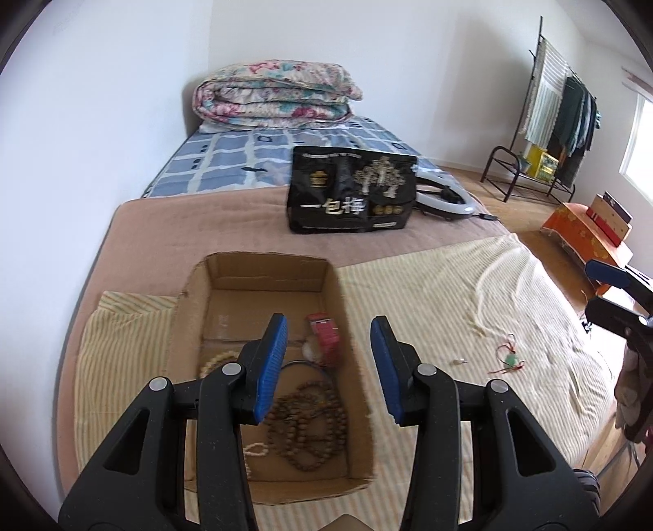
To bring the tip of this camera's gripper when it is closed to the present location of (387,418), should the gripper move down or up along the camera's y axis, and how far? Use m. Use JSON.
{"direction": "down", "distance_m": 0.138}

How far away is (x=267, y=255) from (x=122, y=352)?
0.766 ft

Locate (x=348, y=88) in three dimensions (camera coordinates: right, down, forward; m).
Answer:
(0.093, -0.733, 0.913)

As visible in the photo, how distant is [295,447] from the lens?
18.6cm

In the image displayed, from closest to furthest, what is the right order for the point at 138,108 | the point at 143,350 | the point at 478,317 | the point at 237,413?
the point at 237,413 → the point at 143,350 → the point at 478,317 → the point at 138,108

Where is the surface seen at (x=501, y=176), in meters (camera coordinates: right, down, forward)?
(1.712, -0.801, 1.951)

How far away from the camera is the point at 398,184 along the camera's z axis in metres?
0.436

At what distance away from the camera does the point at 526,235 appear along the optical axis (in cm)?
127.9

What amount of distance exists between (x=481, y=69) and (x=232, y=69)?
6.079ft

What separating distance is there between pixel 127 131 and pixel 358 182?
0.566m

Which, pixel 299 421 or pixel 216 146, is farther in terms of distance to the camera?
pixel 216 146

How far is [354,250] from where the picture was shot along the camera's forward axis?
424mm

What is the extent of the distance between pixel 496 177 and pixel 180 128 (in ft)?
8.301

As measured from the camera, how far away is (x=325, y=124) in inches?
41.29

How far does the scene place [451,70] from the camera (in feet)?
4.282

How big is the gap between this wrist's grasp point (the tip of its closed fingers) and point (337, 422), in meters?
0.154

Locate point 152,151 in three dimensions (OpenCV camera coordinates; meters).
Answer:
(-0.524, -0.318, 0.569)

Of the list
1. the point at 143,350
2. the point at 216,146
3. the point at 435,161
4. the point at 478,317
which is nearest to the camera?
the point at 143,350

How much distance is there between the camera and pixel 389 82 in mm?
1344

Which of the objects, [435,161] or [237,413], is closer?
[237,413]

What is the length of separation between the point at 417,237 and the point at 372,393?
0.326m

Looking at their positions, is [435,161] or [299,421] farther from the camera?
[435,161]

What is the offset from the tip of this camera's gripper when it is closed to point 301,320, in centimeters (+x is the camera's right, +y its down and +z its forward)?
(-3.1, 4.3, 17.2)

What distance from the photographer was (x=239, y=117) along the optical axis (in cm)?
90.6

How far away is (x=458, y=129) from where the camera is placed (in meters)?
1.667

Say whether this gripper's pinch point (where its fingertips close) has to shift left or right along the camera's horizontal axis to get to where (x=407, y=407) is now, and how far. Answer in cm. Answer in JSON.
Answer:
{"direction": "right", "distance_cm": 2.4}

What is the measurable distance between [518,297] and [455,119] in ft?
5.973
